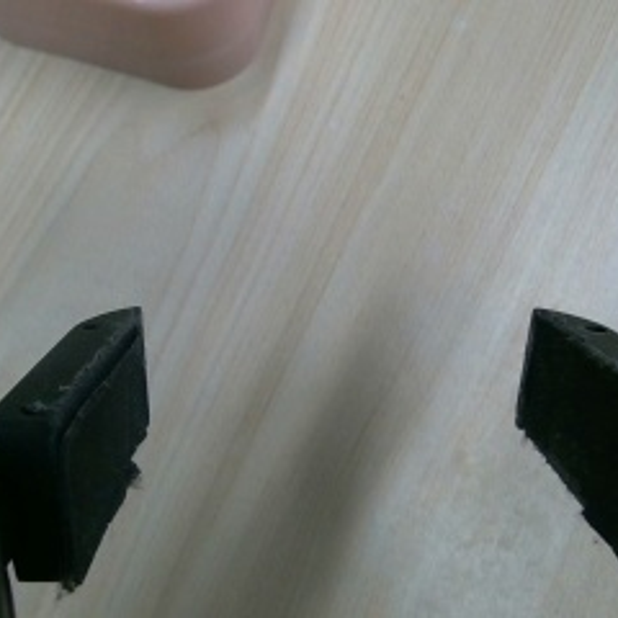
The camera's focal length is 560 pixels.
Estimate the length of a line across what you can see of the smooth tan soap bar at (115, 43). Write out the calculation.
True size ~ 7.2 cm
Edges: (14, 43), (258, 43)
Size in pixels = 258 - 14 = 244 px
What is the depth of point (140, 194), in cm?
15.5
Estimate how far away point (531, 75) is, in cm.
15.8
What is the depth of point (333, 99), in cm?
15.8
